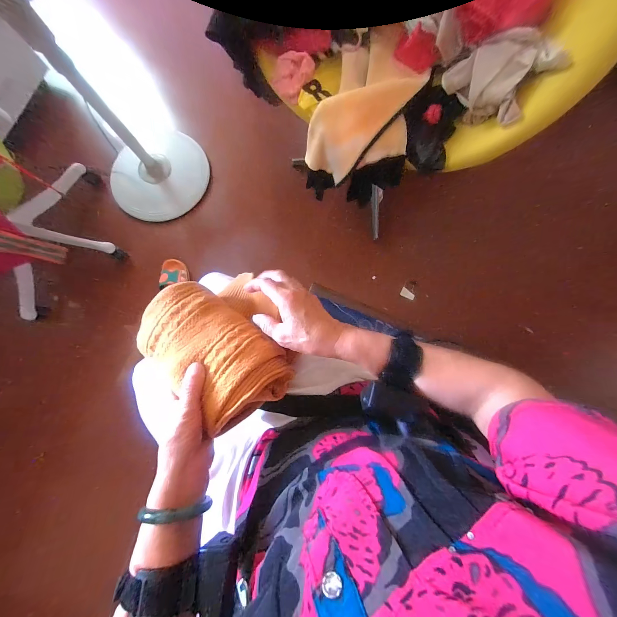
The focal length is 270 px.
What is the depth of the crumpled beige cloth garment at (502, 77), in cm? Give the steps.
Endpoints: (463, 121), (560, 46)
Physical span ≈ 21.8 cm
Span in the image = sqrt((560 - 463)^2 + (121 - 46)^2) = 123 px
Depth = focal length * physical span / span in the image = 270 * 21.8 / 123 = 47.9 cm
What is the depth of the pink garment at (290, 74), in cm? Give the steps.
Endpoints: (293, 50), (293, 104)
Physical span ≈ 11.4 cm
Span in the image = 104 - 50 = 54 px
Depth = focal length * physical span / span in the image = 270 * 11.4 / 54 = 57.0 cm
